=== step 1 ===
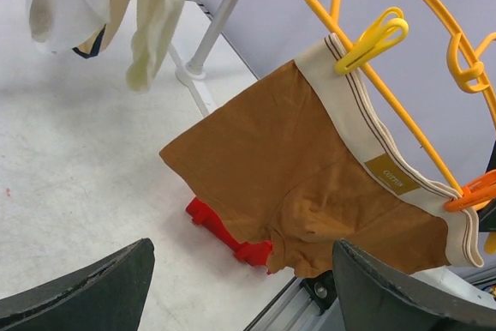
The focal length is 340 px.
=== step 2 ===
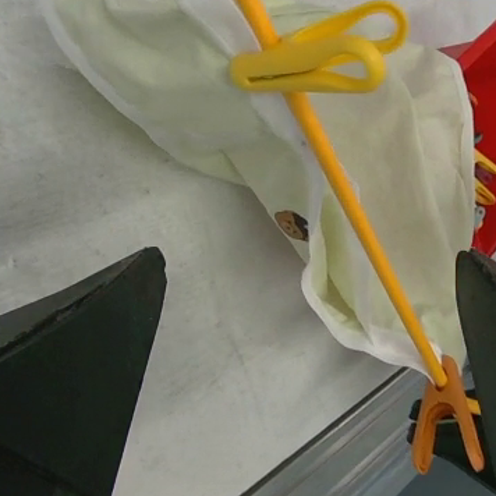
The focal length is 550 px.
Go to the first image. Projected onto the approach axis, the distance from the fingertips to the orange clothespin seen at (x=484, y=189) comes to 0.137 meters.
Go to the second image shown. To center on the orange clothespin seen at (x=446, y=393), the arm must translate right.
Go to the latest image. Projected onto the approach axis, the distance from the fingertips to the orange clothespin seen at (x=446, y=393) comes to 0.015 meters.
